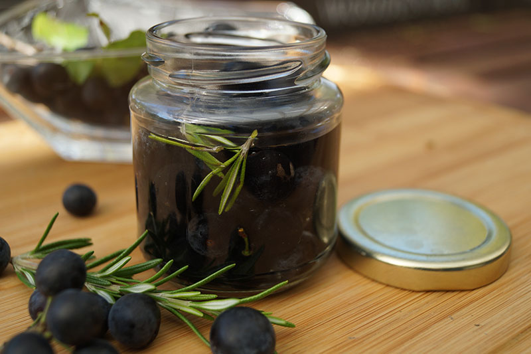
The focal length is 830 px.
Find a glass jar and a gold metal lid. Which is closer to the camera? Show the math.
Glass jar: pixel (237, 151), depth ≈ 21.5 cm
Gold metal lid: pixel (423, 240), depth ≈ 25.7 cm
Comparison: 21.5 < 25.7
Closer: glass jar
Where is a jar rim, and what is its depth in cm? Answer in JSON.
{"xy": [236, 49], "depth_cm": 21.8}
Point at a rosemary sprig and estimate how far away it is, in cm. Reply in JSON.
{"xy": [125, 281], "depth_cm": 23.0}
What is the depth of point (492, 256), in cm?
24.3
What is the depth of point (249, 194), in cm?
22.0
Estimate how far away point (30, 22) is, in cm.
34.0
